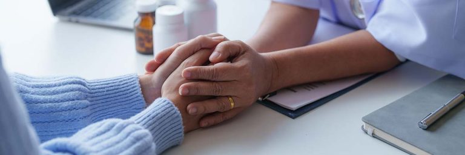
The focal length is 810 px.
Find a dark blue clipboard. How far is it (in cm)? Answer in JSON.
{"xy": [312, 104], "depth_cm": 148.8}
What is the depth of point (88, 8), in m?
1.913
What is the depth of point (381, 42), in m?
1.598
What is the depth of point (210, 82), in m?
1.432
